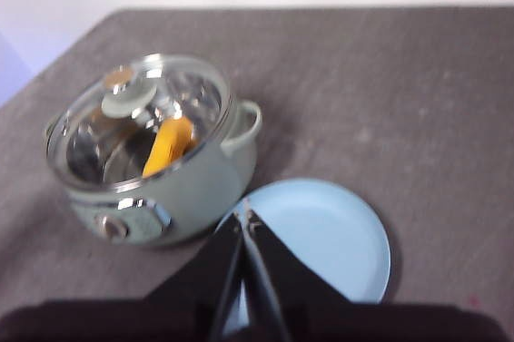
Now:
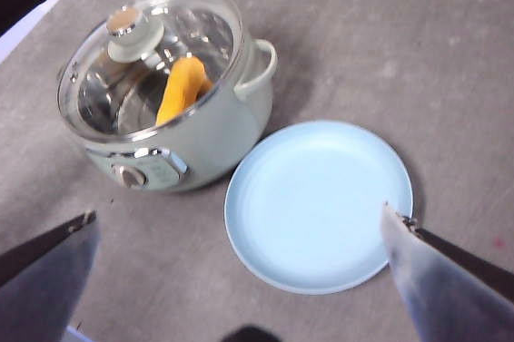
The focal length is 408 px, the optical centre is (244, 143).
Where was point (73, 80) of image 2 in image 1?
[64, 132]
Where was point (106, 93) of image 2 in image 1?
[95, 146]
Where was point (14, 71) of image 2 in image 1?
[1, 125]
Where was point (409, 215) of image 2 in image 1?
[387, 272]
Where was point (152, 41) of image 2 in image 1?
[143, 100]
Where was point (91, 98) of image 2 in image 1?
[80, 150]
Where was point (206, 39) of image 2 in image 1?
[195, 101]
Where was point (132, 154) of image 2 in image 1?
[116, 205]
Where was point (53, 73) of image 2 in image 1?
[40, 129]
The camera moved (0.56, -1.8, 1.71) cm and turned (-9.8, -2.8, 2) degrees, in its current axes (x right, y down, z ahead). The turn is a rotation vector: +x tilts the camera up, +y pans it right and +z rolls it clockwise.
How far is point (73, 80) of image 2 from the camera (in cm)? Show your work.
Match in image 1: (64, 132)
Lens distortion: small
Without the rotation = (64, 132) rotated by (9.8, 2.8, -2) degrees = (83, 68)
Parallax in y = 68 − 80 = -12 px
Pixels from centre = 68 − 143 = -75 px
Depth = (focal length × move down − pixels from centre × move ahead) ÷ parallax = (408 × (-1.8) − (-75) × 1.71) ÷ (-12) = (-734.4 − (-128.25)) ÷ (-12) = -606.15 ÷ (-12) = 50.5 cm
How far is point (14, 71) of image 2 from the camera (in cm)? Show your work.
Match in image 1: (1, 125)
Lens distortion: small
Without the rotation = (1, 125) rotated by (9.8, 2.8, -2) degrees = (21, 64)
Parallax in x = 21 − 14 = 7 px, too small to triangulate
Depth ≈ 81.9 cm
